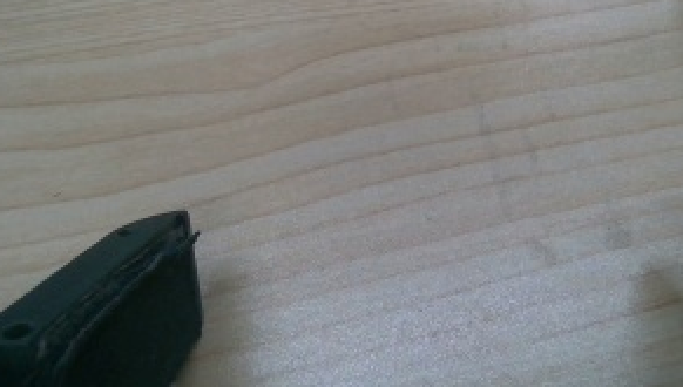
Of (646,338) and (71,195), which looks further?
(71,195)

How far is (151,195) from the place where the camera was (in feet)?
0.39

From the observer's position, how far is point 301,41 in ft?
0.45

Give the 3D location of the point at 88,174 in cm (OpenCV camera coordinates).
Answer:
(-5.8, -0.4, 12.3)

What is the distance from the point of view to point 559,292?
0.338 ft

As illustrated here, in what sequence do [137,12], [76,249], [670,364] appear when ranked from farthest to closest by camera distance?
1. [137,12]
2. [76,249]
3. [670,364]

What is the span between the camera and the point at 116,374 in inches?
2.65

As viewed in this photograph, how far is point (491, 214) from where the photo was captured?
0.11 meters

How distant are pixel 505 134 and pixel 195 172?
7.3cm

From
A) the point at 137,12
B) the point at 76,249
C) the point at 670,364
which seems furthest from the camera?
the point at 137,12

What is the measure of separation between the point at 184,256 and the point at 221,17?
81 millimetres

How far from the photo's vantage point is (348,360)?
0.332ft

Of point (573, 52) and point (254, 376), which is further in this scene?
point (573, 52)

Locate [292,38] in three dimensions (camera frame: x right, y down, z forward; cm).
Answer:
(-1.2, -4.1, 13.6)

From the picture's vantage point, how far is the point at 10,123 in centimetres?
13.1

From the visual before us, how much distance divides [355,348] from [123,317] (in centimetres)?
4.8

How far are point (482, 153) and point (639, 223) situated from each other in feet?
0.13

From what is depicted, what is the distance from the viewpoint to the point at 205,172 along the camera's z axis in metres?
0.12

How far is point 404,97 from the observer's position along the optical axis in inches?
4.94

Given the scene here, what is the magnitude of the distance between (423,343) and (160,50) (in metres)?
0.10

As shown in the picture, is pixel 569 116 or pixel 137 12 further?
pixel 137 12

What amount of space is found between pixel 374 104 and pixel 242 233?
0.04 meters

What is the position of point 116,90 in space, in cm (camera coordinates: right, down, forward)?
(-5.5, -2.6, 13.3)
